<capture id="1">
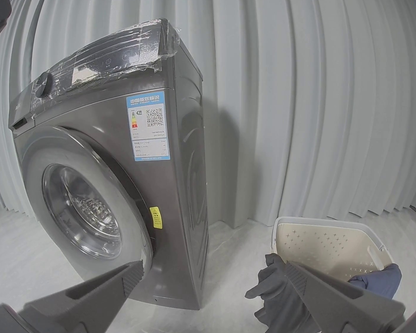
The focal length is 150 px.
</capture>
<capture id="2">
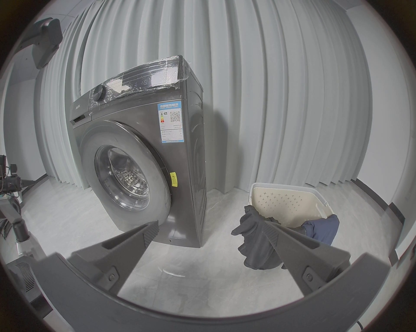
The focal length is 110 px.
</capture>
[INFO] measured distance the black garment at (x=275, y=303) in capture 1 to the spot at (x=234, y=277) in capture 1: 394 mm.
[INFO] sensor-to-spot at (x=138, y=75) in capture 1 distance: 210 mm.
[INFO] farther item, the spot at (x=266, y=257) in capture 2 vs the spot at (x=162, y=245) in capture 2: The spot at (x=162, y=245) in capture 2.
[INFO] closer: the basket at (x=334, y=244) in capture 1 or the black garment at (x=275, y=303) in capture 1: The black garment.
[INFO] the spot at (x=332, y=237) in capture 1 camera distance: 419 mm.
